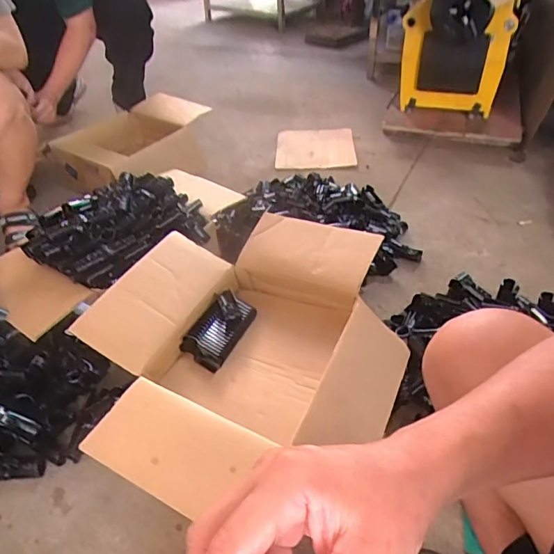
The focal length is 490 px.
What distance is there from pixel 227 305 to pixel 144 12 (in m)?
1.472

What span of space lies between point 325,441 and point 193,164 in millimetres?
1199

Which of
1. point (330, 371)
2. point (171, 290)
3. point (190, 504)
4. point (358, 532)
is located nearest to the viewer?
point (358, 532)

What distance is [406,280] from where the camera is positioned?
3.609 feet

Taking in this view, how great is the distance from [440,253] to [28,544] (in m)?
0.987

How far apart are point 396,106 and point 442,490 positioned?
5.869 feet

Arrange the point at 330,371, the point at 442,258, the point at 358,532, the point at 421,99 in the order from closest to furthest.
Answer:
the point at 358,532, the point at 330,371, the point at 442,258, the point at 421,99

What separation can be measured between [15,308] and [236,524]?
85.5 cm

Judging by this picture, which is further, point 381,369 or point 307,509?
point 381,369

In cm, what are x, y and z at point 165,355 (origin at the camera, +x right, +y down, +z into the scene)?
(-19.1, 13.5, 83.6)

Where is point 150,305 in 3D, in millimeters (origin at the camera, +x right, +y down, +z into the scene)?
(-225, 50, 866)

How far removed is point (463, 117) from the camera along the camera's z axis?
5.664ft

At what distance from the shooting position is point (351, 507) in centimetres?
23.5

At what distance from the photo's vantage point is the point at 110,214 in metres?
1.041

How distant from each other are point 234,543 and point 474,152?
159.1cm

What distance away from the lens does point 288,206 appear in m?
1.246

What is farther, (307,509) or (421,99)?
(421,99)

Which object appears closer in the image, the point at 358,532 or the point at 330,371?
the point at 358,532

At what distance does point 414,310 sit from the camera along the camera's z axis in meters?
0.922

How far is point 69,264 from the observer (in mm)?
985

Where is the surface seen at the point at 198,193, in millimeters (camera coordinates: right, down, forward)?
(-202, -216, 1252)

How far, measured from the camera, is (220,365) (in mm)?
839

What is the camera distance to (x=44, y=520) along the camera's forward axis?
2.432 feet
